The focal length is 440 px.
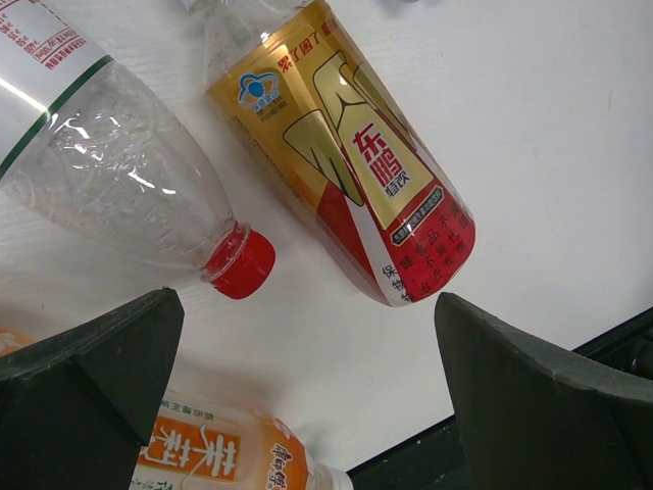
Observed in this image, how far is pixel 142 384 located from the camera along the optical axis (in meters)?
0.12

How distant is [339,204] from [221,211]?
5.0 cm

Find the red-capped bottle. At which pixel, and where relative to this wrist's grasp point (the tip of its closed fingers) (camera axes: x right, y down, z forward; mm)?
(107, 174), offset (-69, -43, 2)

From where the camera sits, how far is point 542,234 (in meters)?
0.35

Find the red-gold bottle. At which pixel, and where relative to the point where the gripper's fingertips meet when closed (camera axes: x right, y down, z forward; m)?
[361,163], offset (0.022, -0.052, 0.038)

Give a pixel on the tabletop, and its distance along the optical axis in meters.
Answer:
[595, 123], 0.360 meters

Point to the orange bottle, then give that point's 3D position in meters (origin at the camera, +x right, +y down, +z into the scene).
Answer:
(198, 450), at (-0.055, 0.088, 0.186)

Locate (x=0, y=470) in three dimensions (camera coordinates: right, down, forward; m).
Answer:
(-0.050, 0.034, 0.065)

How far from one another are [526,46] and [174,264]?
28.1 cm

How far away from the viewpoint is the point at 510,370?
0.09m

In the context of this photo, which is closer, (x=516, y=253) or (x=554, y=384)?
(x=554, y=384)

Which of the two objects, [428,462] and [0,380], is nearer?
[0,380]

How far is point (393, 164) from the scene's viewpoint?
0.19 metres

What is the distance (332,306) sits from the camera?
0.890ft

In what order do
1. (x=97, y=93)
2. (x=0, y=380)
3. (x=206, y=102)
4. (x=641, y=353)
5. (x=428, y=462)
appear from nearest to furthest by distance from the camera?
(x=0, y=380), (x=97, y=93), (x=206, y=102), (x=428, y=462), (x=641, y=353)

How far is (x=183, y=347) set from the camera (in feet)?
0.76

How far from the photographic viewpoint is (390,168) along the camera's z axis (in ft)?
0.64

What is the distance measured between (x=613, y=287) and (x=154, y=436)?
1.371 feet

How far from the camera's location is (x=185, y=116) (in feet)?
0.70

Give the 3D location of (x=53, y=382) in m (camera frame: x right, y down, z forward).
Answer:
(-0.049, 0.025, 0.078)

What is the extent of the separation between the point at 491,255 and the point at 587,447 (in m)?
0.28
